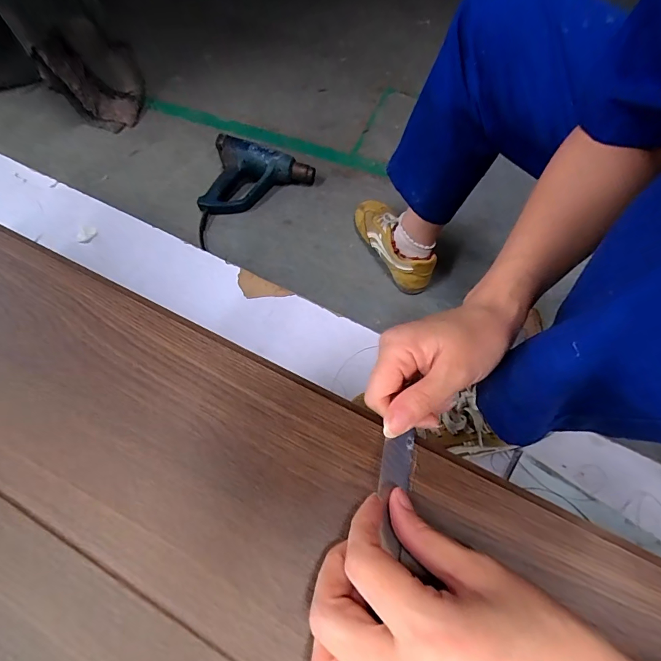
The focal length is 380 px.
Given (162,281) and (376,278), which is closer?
(162,281)

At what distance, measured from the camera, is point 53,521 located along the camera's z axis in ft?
0.683

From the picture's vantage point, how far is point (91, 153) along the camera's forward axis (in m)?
0.935

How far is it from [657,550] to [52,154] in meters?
1.324

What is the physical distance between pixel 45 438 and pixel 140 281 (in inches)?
15.21

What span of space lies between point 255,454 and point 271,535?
4.4cm

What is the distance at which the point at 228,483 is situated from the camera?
217mm

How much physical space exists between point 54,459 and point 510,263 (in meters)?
0.319

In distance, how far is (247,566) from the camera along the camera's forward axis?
0.198 m

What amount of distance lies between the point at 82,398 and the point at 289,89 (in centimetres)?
101.5

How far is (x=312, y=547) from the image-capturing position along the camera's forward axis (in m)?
0.203

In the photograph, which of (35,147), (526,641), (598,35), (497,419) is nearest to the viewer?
(526,641)

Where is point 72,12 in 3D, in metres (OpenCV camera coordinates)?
(-0.579, -0.714, 0.864)

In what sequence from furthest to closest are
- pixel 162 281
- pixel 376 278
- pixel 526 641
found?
pixel 376 278 → pixel 162 281 → pixel 526 641

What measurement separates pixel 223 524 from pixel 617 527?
0.445 meters

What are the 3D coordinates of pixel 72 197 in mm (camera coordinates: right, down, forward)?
(-437, -226, 652)

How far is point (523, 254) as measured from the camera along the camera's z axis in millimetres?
275

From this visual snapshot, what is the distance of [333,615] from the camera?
15.9cm

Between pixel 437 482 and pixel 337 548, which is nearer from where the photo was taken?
pixel 337 548

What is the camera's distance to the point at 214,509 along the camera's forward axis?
210mm

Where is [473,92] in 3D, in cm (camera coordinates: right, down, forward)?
(17.6, -29.2, 47.2)

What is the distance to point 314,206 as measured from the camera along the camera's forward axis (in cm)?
87.1

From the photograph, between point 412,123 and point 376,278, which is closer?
point 412,123
